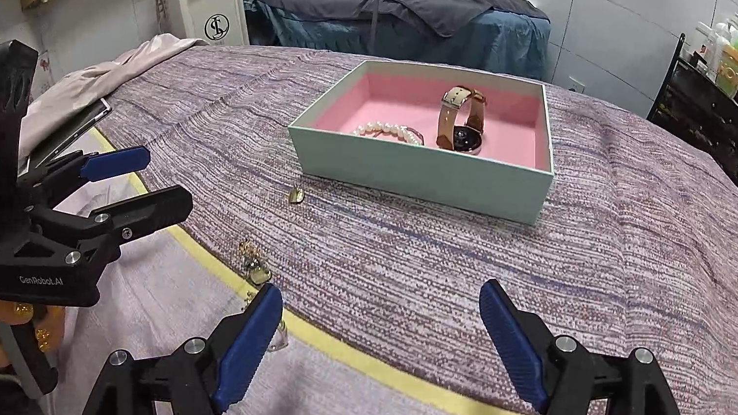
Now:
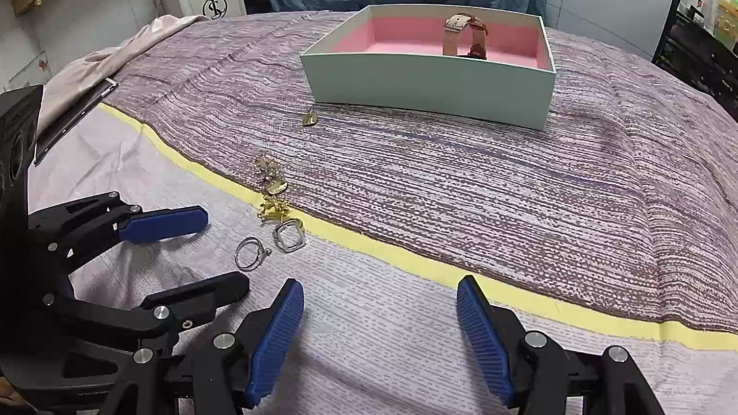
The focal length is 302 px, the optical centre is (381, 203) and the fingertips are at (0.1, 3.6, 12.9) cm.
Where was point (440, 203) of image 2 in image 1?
[419, 313]
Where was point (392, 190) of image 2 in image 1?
[373, 296]
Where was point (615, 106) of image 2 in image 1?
[611, 190]
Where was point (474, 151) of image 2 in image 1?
[459, 253]
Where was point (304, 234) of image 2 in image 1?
[286, 334]
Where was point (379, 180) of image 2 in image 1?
[361, 282]
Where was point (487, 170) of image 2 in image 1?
[470, 277]
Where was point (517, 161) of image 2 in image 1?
[501, 265]
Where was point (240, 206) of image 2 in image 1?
[225, 291]
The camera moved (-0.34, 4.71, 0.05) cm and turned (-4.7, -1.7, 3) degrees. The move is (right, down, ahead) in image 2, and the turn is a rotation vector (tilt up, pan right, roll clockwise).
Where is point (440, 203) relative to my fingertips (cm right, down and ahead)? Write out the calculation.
Match in image 1: (419, 313)
Lens distortion: too large to triangulate
Depth by eye ≈ 16.2 cm
Right of the camera = (x − centre x) × depth / focal length = (440 − 381) × 16.2 / 302 = 3.2 cm
Down from the camera = (y − centre y) × depth / focal length = (203 − 203) × 16.2 / 302 = 0.0 cm
From the fingertips = (right, down, depth) − fingertips = (3.2, 0.0, 16.2) − (0.1, 3.6, 12.9) = (3.1, -3.6, 3.3) cm
Would the fingertips close on that exact spot? no
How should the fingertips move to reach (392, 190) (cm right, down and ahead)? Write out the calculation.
Match in image 1: (373, 296)
Lens distortion: small
Without the rotation = (373, 296) rotated by (4.7, 1.7, -3) degrees = (386, 270)
Parallax in y = 270 − 190 = 80 px
Pixels from centre = 270 − 203 = 67 px
Depth = (focal length × move down − pixels from centre × move ahead) / parallax = (302 × 4.71 − 67 × 0.05) / 80 = (1422.42 − 3.35) / 80 = 1419.07 / 80 = 17.7 cm
Right of the camera = (x − centre x) × depth / focal length = (392 − 381) × 17.7 / 302 = 0.6 cm
Down from the camera = (y − centre y) × depth / focal length = (190 − 203) × 17.7 / 302 = -0.8 cm
From the fingertips = (right, down, depth) − fingertips = (0.6, -0.8, 17.7) − (0.1, 3.6, 12.9) = (0.5, -4.4, 4.8) cm
Would the fingertips close on that exact spot? no
